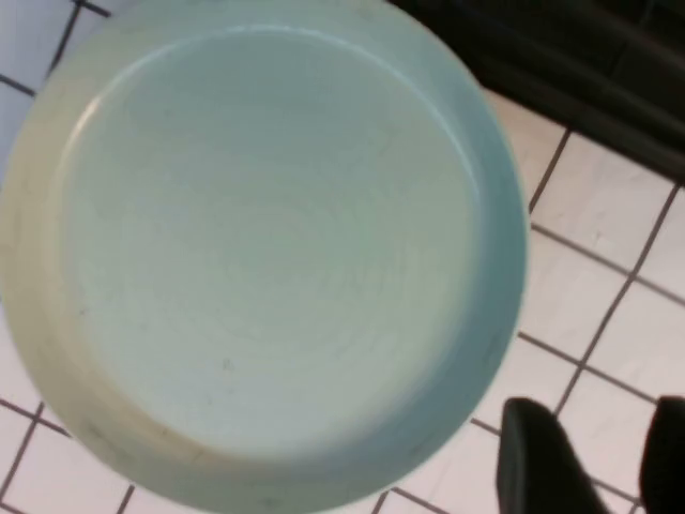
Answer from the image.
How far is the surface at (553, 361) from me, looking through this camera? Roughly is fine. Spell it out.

Twenty-nine centimetres.

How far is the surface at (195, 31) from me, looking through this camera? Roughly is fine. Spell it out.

Twenty-six centimetres.

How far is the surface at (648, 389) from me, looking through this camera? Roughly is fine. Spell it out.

Twenty-nine centimetres.

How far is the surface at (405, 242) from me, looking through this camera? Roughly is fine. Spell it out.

Twenty-eight centimetres.

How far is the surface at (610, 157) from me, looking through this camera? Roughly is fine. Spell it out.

Twenty-seven centimetres.

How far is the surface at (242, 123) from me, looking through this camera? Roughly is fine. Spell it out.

Twenty-seven centimetres.

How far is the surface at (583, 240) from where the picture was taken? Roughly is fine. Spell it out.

Twenty-eight centimetres.

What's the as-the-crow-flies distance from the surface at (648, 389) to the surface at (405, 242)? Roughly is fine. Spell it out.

Thirteen centimetres.

